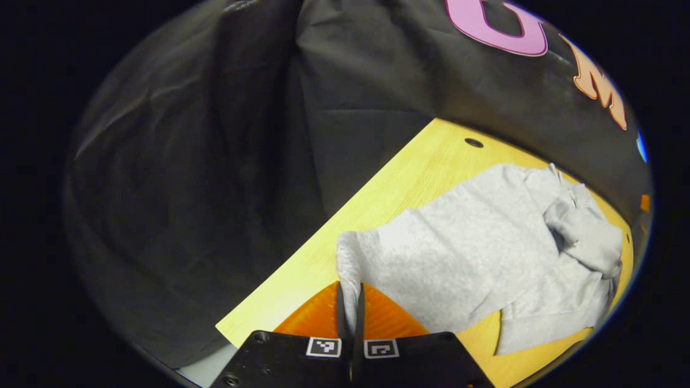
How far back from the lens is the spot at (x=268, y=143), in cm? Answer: 48.7
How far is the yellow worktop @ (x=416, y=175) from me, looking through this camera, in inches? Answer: 12.6
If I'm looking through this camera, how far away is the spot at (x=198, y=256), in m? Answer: 0.352
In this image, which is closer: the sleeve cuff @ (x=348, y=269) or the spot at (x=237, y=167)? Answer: sleeve cuff @ (x=348, y=269)
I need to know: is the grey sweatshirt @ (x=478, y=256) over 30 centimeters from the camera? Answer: no
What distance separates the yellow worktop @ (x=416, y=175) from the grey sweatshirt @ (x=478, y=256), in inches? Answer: 7.3
